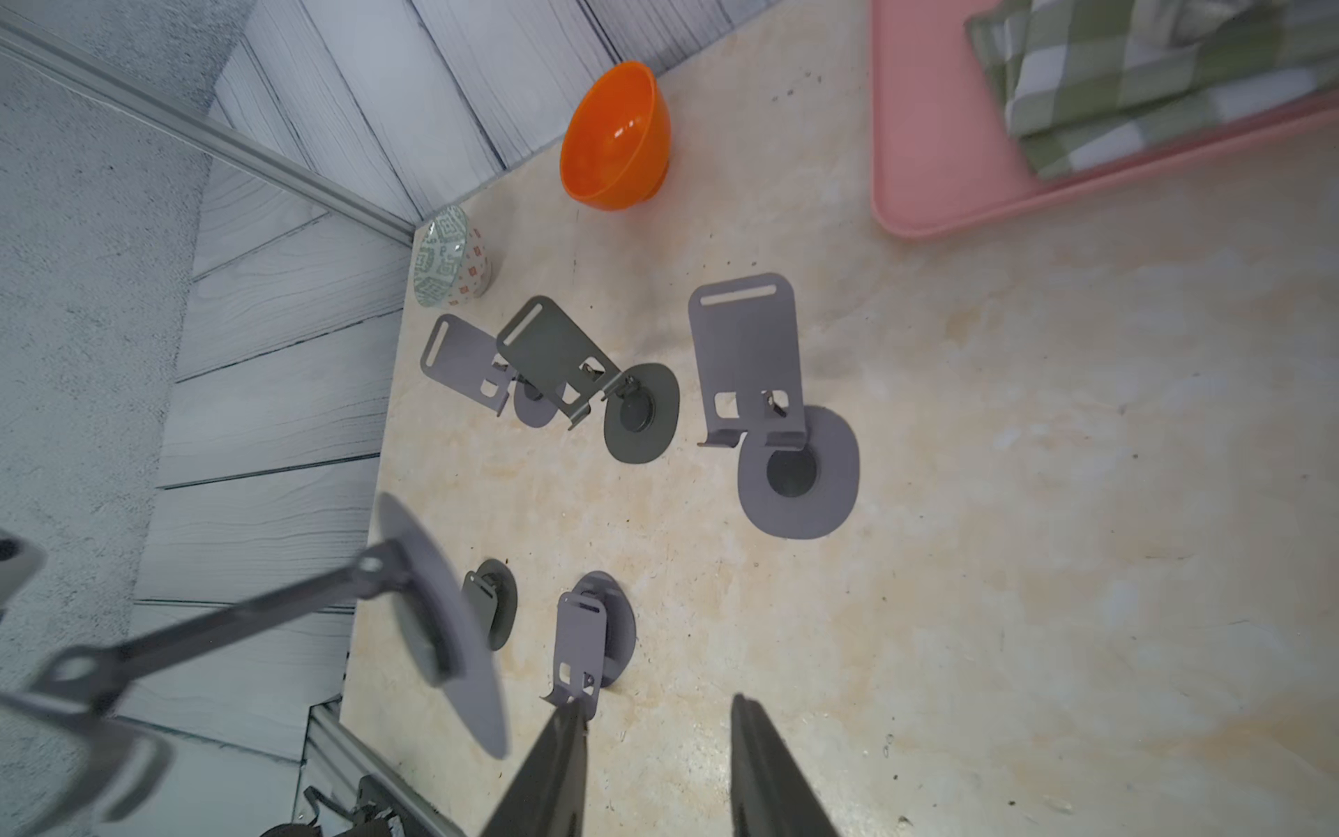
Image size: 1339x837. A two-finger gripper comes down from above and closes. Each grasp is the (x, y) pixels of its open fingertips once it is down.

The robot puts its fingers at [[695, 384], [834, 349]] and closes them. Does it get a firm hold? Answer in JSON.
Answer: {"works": true}

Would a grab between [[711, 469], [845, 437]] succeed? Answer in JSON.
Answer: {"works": false, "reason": "slips"}

